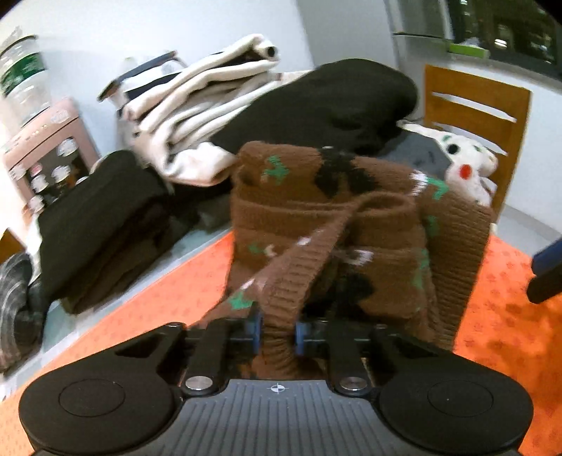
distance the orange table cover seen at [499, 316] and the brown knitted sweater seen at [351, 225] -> approximately 18.0 cm
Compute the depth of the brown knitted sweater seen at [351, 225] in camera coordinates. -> approximately 14.1 cm
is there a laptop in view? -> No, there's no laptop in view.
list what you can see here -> A black gripper, a brown knit garment, an orange surface, black and cream folded fabric, a wooden chair, a white plush toy and a clear plastic bottle.
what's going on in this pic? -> A black gripper is at a patterned brown knit garment on an orange surface, with piles of dark and cream fabric behind it.
